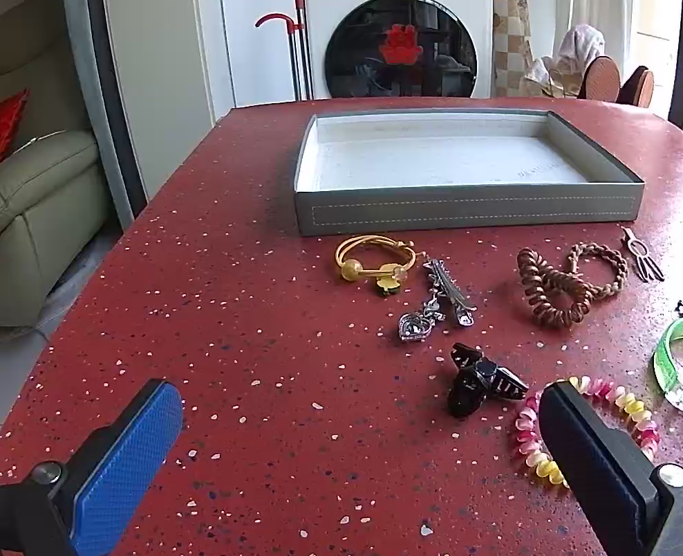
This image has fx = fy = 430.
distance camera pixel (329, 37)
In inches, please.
46.5 in.
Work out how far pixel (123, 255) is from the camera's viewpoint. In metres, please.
0.327 m.
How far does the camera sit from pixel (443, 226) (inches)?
12.4 in.
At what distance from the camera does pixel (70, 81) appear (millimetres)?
1069 mm.
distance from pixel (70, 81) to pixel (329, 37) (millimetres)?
860 mm.
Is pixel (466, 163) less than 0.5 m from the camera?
Yes.
